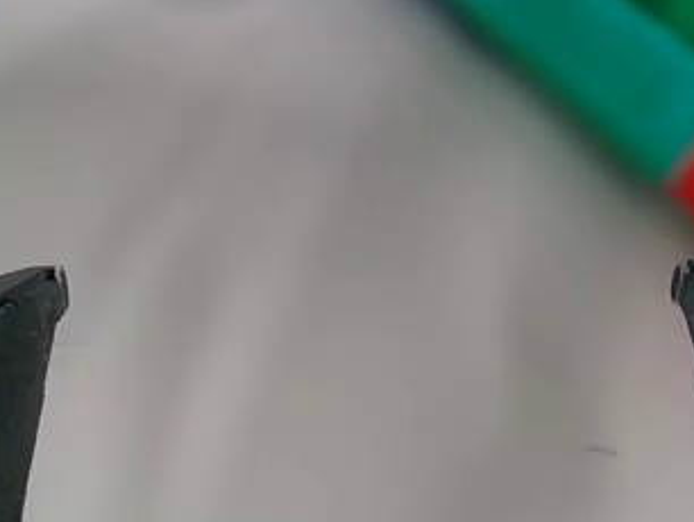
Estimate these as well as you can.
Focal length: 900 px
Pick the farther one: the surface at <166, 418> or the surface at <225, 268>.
the surface at <225, 268>

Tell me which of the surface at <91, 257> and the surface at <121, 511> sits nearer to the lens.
the surface at <121, 511>

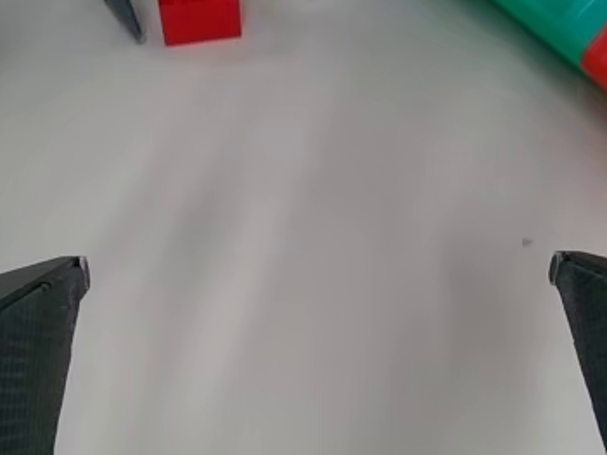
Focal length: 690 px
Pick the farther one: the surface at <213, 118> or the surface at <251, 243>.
the surface at <213, 118>

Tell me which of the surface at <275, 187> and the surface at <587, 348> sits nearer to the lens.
the surface at <587, 348>

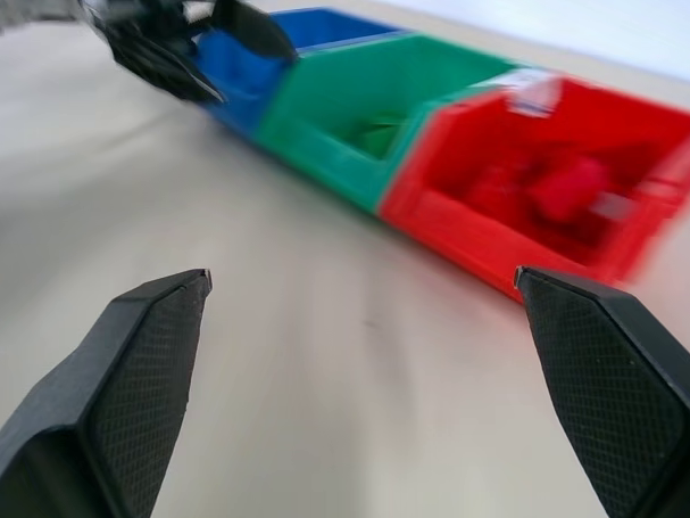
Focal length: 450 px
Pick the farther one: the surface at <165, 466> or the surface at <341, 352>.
the surface at <341, 352>

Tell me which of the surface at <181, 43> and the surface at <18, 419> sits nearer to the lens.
the surface at <18, 419>

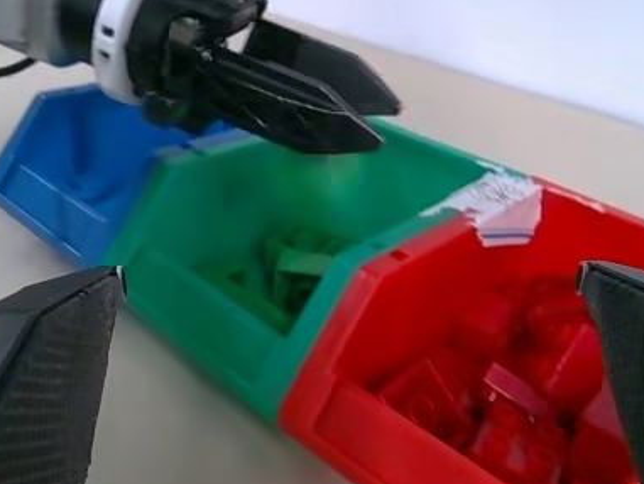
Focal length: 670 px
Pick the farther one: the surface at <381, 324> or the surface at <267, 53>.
the surface at <267, 53>

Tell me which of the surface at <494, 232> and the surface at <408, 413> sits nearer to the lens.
the surface at <408, 413>

